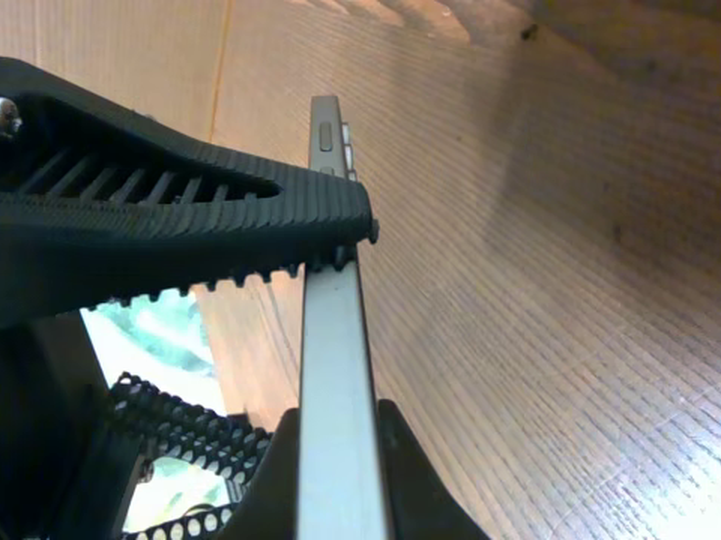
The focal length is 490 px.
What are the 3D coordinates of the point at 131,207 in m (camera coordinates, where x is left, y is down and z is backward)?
(0.030, -0.008, -0.061)

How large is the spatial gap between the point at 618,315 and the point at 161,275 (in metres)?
0.137

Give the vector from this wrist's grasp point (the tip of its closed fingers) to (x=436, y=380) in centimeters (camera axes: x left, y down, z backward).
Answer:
(-4.1, 1.6, -13.1)

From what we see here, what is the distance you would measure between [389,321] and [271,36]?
0.332 m

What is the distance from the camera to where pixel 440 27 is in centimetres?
23.0

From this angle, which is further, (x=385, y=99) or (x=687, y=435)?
(x=385, y=99)

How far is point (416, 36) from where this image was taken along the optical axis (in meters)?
0.247

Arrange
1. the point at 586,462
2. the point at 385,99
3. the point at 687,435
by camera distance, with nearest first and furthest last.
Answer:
the point at 687,435 → the point at 586,462 → the point at 385,99

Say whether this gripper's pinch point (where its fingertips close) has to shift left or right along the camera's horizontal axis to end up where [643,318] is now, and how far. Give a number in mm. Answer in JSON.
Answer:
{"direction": "right", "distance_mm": 87}

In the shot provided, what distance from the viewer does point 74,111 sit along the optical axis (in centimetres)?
8.0

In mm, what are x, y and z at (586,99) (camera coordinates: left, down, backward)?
(-73, -55, -162)

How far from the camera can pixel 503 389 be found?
190 millimetres

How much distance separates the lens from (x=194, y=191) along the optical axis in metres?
0.074

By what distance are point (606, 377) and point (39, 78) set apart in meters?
0.164

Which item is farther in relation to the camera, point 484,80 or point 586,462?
point 484,80

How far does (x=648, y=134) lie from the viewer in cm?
14.5

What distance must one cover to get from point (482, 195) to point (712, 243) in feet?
0.285

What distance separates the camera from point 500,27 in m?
0.196

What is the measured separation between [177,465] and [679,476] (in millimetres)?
136

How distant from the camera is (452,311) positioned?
218 millimetres

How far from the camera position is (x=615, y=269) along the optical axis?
153 mm

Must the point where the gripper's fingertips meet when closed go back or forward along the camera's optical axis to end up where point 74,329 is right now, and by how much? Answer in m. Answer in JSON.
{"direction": "forward", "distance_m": 0.031}

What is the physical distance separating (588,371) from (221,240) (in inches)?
5.37

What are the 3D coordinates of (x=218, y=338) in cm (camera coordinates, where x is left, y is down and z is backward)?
(18.1, 8.7, -60.9)

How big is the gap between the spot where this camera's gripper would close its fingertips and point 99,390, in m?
0.083

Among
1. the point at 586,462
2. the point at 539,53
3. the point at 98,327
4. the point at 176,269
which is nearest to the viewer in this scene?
the point at 176,269

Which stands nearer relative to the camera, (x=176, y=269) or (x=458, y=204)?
(x=176, y=269)
